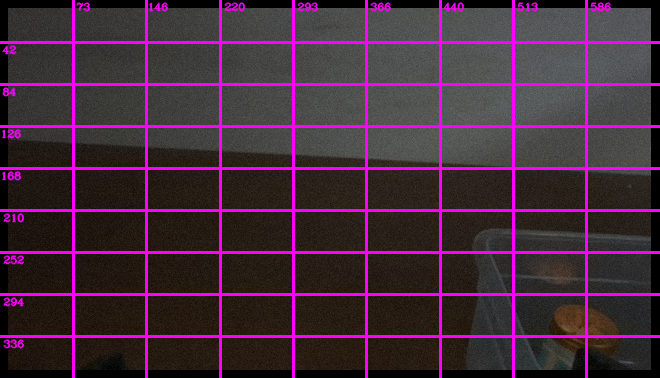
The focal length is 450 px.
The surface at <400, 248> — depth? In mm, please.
About 442mm.
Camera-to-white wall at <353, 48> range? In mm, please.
About 587mm.
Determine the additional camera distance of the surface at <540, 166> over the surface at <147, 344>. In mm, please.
About 316mm.
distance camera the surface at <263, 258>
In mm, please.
About 421mm.
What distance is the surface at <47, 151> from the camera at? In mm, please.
About 632mm.
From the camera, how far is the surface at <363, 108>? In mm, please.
About 620mm.
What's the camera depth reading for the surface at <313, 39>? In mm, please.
About 586mm.
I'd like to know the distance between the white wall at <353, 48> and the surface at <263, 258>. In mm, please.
About 309mm.
